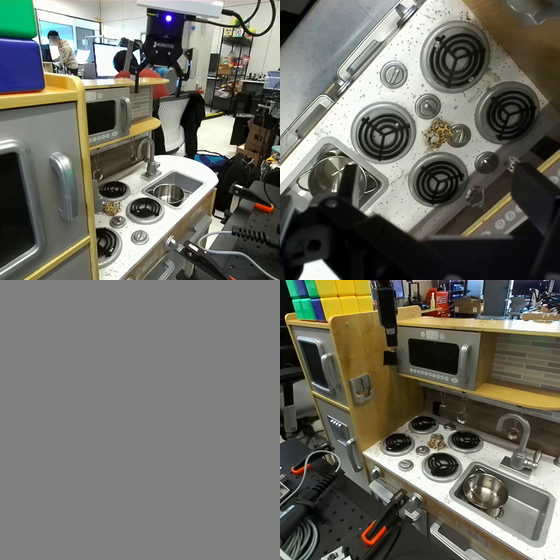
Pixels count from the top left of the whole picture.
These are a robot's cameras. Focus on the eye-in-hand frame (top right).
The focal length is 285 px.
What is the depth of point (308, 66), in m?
1.08
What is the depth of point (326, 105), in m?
0.66
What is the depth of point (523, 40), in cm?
46.3
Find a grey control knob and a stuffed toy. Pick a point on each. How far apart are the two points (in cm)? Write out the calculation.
Grey control knob: at (461, 136), depth ≈ 60.2 cm
Stuffed toy: at (437, 133), depth ≈ 59.8 cm
Gap across the image ≈ 5.3 cm
Depth gap = 60.2 − 59.8 = 0.4 cm
Total distance = √(gap across the image² + depth gap²) = √(5.3² + 0.4²) = 5.3 cm
